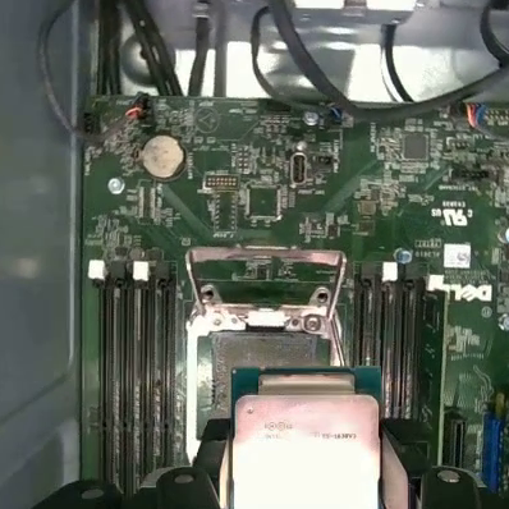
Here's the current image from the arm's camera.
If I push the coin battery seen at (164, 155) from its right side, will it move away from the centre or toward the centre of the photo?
away from the centre
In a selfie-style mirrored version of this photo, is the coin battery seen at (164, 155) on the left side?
no
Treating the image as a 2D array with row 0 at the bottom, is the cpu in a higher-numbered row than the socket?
no
